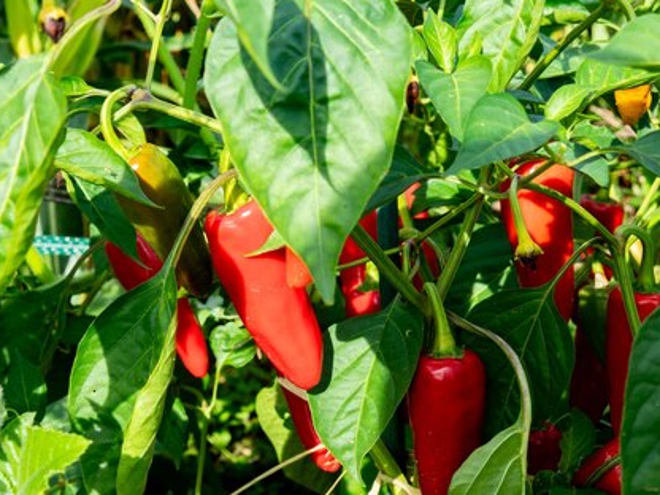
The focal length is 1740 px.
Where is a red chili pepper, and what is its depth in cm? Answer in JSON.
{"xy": [265, 294], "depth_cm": 79.3}
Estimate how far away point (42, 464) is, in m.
0.708
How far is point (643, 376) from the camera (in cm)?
67.7
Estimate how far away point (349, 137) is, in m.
0.653
